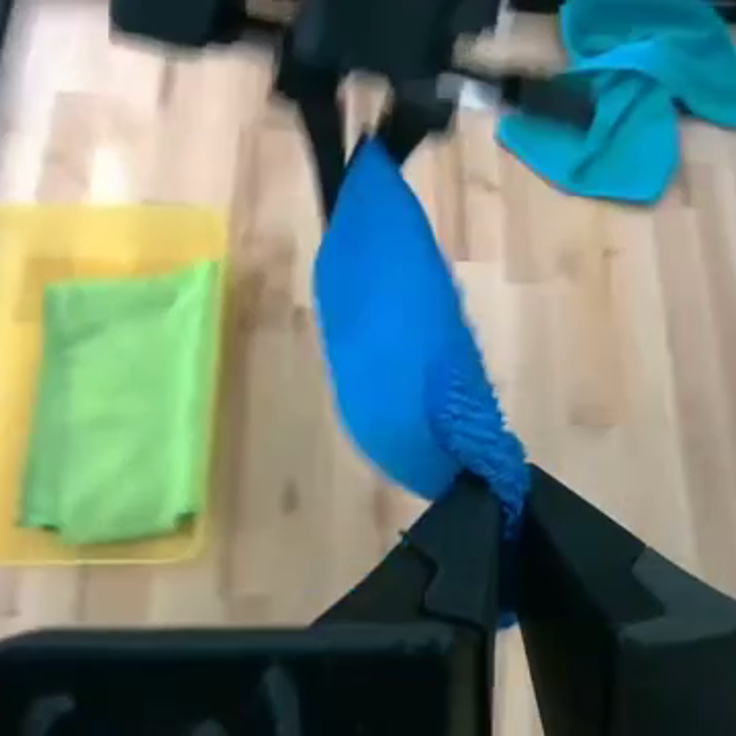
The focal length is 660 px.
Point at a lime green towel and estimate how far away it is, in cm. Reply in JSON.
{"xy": [115, 481], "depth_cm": 45.9}
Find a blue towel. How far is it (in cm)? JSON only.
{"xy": [655, 62], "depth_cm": 59.6}
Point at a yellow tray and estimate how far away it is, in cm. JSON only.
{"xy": [23, 246], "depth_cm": 52.5}
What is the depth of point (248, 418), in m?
0.500
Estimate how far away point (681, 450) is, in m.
0.521
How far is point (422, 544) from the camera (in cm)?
7.5
